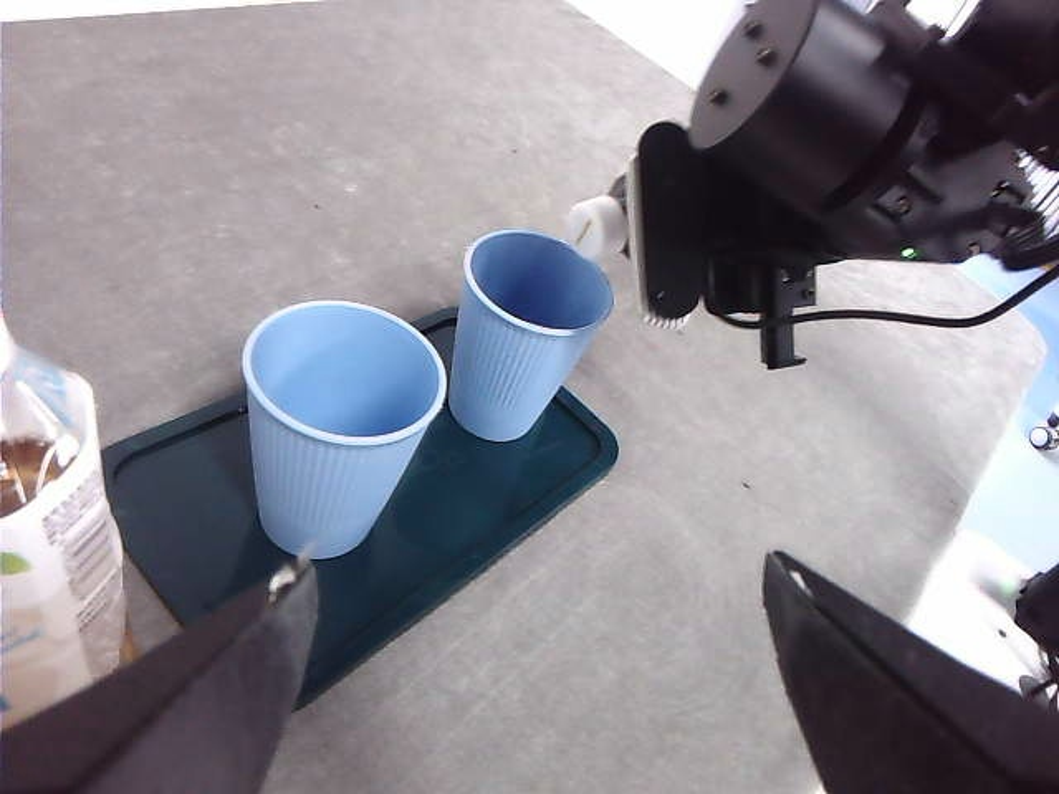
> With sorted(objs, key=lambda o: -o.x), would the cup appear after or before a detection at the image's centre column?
after
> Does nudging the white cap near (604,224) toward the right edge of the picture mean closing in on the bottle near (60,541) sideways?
no
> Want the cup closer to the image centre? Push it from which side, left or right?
left
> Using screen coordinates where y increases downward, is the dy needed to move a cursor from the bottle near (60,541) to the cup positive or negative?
negative
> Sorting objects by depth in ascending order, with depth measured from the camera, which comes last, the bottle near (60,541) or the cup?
the cup
